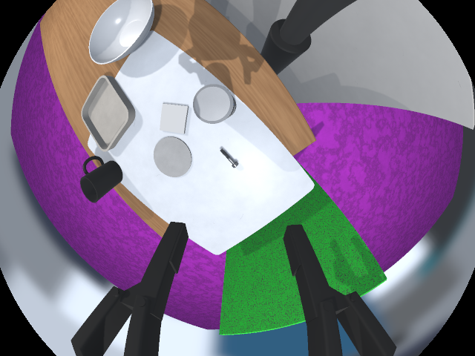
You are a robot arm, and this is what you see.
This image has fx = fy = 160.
* **fingertip distance (the can):** 15.5 cm
* **the coaster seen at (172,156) offset left or right of the jaws:** 15.3 cm left
* **fingertip offset to point (145,69):** 21.4 cm left, 18.0 cm up, 27.3 cm forward
* **planar end effector move to the tile:** 13.8 cm left, 5.1 cm up
* **fingertip distance (the bolt):** 25.5 cm
